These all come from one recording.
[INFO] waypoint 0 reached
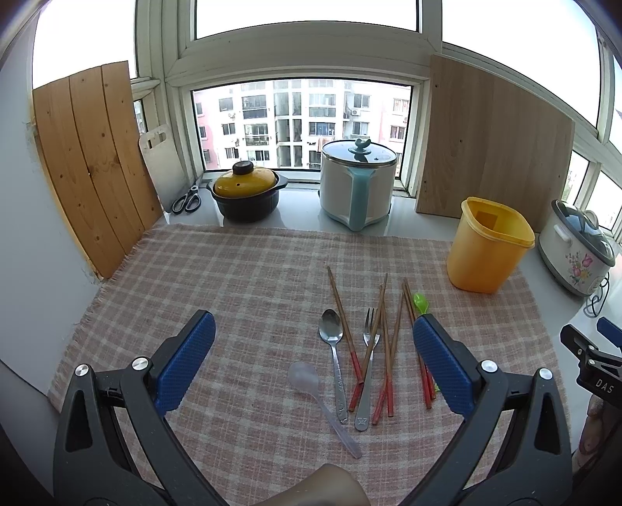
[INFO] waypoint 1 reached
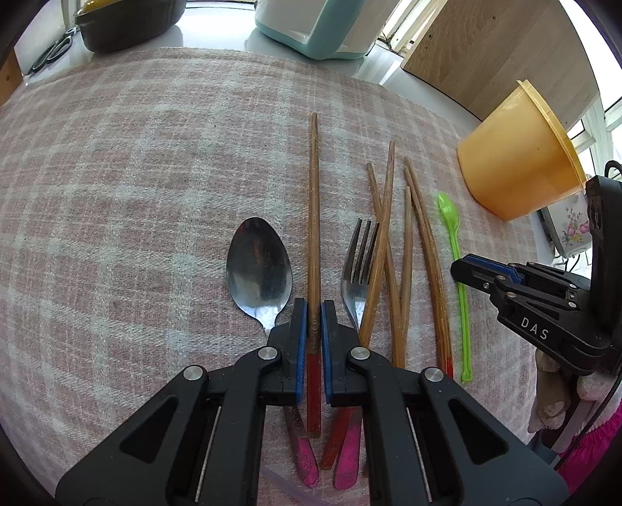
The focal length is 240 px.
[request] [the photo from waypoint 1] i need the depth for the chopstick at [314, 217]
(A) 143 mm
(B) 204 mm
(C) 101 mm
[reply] (A) 143 mm
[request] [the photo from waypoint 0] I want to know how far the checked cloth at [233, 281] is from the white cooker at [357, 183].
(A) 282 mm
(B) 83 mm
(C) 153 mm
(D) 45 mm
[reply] (A) 282 mm
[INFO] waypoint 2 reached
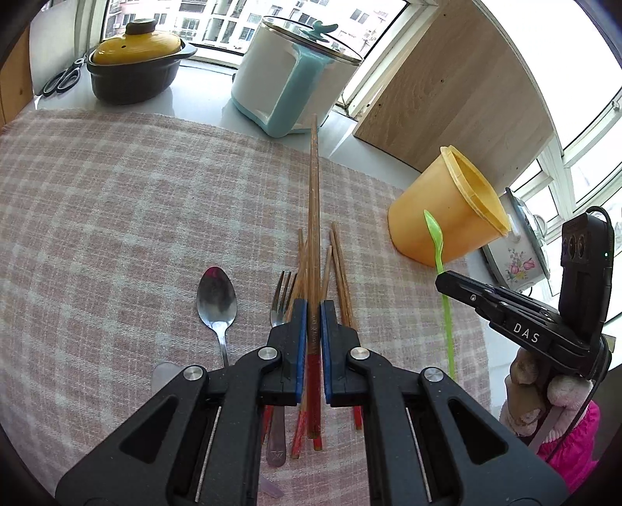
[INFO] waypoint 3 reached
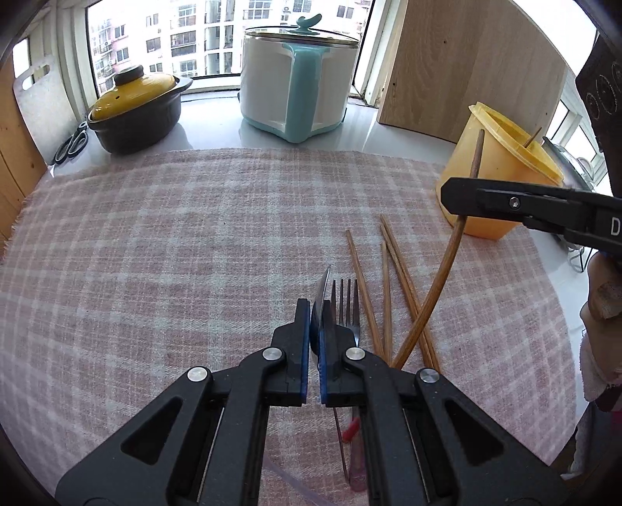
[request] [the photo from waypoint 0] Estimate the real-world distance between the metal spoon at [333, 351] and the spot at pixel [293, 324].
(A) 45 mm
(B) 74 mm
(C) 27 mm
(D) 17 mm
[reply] (B) 74 mm
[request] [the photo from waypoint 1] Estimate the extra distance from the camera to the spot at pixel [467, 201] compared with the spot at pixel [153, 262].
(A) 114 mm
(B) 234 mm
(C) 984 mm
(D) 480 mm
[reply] (A) 114 mm
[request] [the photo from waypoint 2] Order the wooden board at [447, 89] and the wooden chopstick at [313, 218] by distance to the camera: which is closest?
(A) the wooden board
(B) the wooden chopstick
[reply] (B) the wooden chopstick
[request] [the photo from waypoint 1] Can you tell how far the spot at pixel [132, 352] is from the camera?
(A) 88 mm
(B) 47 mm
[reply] (A) 88 mm
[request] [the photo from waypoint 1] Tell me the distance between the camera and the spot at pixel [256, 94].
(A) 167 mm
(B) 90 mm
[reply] (A) 167 mm
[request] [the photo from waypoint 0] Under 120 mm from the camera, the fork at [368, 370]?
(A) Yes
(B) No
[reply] (B) No
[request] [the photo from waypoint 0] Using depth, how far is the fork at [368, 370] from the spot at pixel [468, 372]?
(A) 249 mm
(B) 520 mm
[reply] (A) 249 mm
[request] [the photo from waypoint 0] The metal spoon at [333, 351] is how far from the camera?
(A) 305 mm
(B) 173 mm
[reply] (A) 305 mm
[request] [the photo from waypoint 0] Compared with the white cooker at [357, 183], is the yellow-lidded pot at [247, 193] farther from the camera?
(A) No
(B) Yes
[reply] (B) Yes
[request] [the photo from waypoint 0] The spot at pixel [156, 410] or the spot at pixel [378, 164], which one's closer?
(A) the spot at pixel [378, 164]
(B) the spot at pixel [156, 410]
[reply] (B) the spot at pixel [156, 410]
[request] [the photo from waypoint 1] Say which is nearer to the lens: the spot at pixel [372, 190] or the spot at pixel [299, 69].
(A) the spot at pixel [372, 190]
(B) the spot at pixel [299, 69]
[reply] (A) the spot at pixel [372, 190]
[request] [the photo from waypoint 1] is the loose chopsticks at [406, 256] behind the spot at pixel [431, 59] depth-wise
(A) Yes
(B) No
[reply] (B) No
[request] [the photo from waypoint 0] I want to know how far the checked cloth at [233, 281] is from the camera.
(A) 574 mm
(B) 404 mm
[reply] (B) 404 mm
